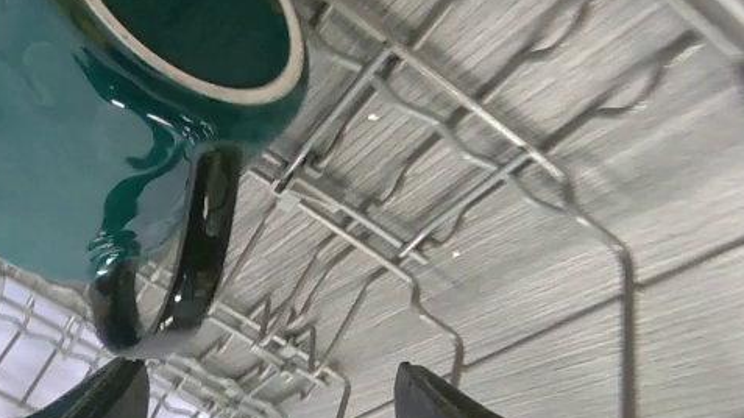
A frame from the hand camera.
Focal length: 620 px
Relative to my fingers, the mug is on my left.
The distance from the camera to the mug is 129 mm.
